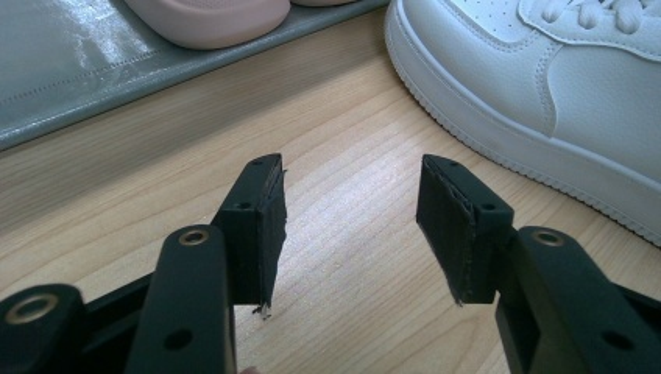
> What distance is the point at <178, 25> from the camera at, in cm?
18.8 centimetres
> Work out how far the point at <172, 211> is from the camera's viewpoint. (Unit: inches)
6.4 inches
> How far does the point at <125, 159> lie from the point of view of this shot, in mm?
172 millimetres
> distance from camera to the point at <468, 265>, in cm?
8.2 centimetres
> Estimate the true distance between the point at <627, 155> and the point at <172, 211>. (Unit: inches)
9.1 inches
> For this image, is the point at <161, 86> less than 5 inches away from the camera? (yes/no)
no
